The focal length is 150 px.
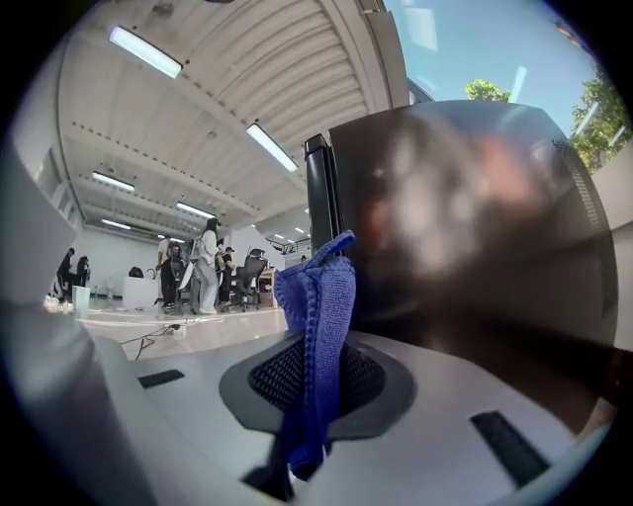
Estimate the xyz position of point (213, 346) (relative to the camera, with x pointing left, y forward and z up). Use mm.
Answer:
(721, 788, -622)

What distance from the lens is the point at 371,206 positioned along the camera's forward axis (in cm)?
11.8

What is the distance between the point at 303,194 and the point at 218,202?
272.5 cm

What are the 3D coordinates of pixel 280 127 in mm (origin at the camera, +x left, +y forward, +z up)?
(718, 2186, 2301)

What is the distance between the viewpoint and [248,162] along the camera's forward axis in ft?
9.470

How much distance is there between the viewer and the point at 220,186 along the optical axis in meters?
3.440

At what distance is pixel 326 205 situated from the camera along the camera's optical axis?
0.445 ft

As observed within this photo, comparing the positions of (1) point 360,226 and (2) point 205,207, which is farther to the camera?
(2) point 205,207

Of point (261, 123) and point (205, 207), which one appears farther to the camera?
point (205, 207)

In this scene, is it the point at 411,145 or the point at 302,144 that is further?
the point at 302,144

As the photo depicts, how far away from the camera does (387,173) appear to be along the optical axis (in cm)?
11.3

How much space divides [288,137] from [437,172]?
327.9cm

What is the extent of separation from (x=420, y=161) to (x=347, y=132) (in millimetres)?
85

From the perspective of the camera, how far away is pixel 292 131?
7.569ft

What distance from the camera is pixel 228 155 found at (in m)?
2.569

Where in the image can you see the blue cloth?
[317,326]

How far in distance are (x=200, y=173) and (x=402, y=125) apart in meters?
4.453

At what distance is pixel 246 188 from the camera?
12.276 feet
